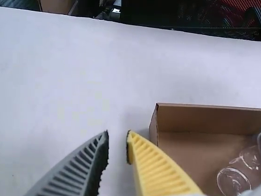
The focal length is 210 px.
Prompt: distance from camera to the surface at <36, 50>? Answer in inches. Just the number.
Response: 11.6

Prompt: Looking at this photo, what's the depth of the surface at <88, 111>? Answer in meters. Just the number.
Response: 0.257

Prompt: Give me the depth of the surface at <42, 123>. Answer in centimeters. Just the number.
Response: 24.0

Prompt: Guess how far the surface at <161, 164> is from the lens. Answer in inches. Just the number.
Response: 4.2

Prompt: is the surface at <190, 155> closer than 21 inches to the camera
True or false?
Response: true

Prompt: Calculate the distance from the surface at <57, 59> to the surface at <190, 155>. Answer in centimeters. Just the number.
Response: 21.5

